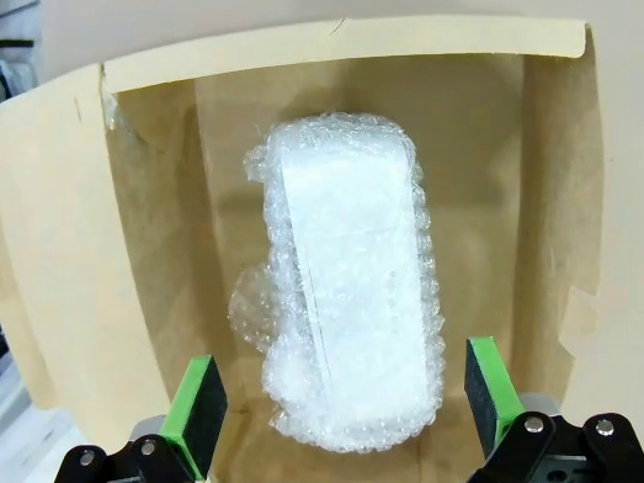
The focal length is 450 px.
Comparing the point at column 9, row 8 and the point at column 322, row 307, the smaller distance from the camera belongs to the point at column 322, row 307.
For the point at column 15, row 64 versus the point at column 244, row 405, closer to the camera is the point at column 244, row 405.
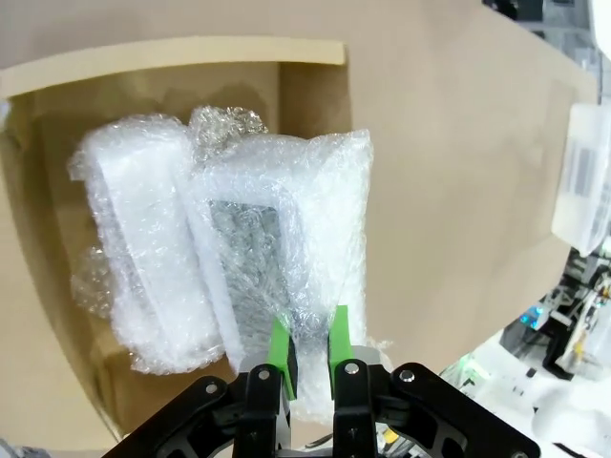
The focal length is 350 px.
Comparing the point at column 519, row 71 and the point at column 139, row 409, the smaller distance from the camera belongs to the point at column 139, row 409.
For the point at column 450, row 311 versus the point at column 425, row 381, closer to the camera is the point at column 425, row 381.
